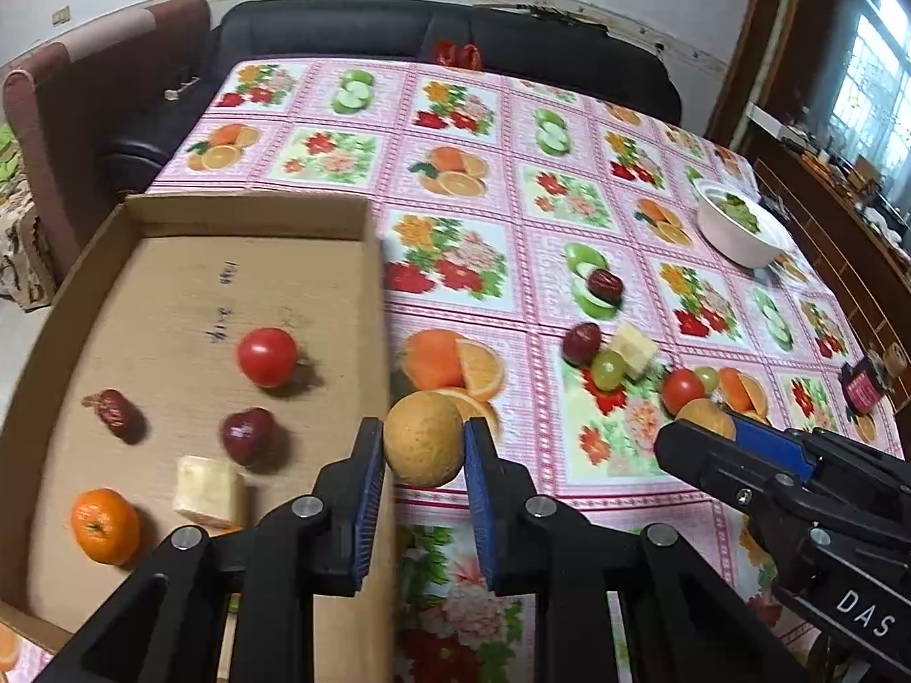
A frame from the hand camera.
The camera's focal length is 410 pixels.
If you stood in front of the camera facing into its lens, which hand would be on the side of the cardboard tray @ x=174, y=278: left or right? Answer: Right
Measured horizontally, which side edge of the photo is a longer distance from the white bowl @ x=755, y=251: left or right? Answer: Left
